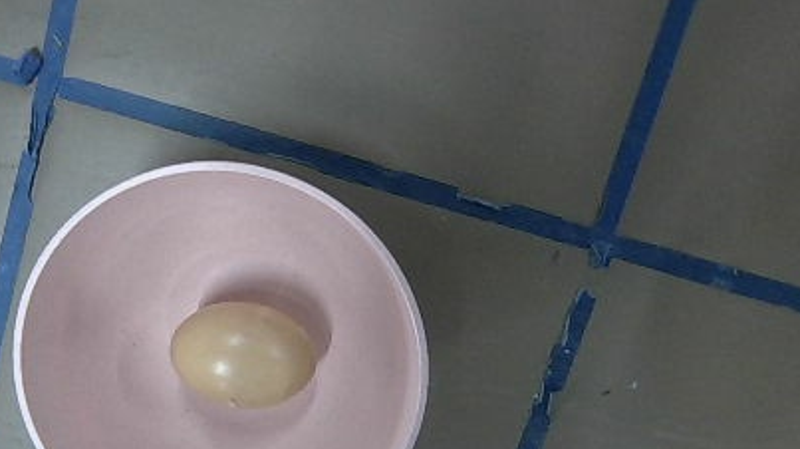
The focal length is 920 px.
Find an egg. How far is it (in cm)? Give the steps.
Pixel: (241, 354)
Endpoints: (171, 355), (314, 355)
Size in pixels = 314 − 171 = 143 px
Actual size ≈ 5.7 cm
Distance from the camera = focal length × actual size / size in pixels = 920 × 5.7 / 143 = 36.7 cm
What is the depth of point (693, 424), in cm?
38.0
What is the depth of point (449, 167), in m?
0.365
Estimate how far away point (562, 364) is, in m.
0.379
